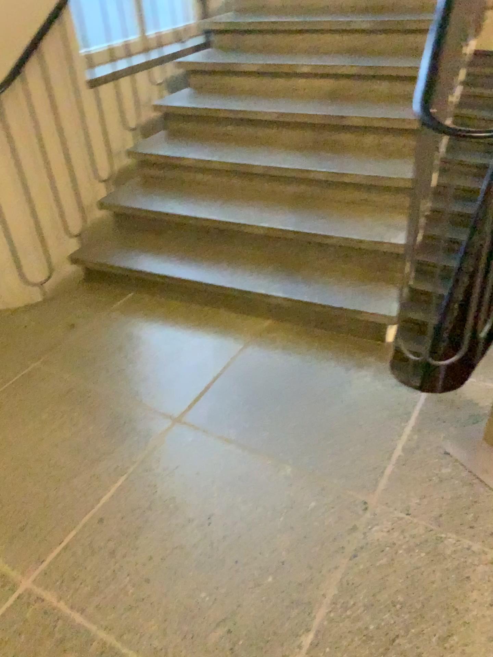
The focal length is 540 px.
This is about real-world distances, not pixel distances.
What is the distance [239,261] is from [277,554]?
1.37 metres

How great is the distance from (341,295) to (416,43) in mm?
1499

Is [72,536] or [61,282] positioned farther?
[61,282]

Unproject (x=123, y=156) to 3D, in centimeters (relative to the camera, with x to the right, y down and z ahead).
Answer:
(-74, -100, 327)

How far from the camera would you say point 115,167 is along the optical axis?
128 inches

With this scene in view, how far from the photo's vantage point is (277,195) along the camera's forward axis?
2.68m

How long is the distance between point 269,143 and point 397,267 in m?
1.04

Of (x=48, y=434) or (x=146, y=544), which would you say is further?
(x=48, y=434)

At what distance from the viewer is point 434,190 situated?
5.83 ft

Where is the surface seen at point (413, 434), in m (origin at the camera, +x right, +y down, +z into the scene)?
(0.56, 0.37, 1.79)

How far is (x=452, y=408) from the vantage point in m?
1.88

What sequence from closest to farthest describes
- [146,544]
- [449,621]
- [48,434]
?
[449,621]
[146,544]
[48,434]

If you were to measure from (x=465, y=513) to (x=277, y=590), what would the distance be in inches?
22.9

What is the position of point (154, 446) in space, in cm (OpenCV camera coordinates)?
(-31, 42, 182)

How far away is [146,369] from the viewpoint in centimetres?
216

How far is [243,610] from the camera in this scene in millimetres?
1359

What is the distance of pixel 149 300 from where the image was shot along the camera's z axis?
2562mm

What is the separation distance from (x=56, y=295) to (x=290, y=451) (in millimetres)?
1539

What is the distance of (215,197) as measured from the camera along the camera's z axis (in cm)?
277

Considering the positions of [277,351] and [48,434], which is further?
[277,351]

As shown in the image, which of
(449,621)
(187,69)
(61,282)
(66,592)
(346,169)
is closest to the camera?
(449,621)

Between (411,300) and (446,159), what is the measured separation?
1.71 feet

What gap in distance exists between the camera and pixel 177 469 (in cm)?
173
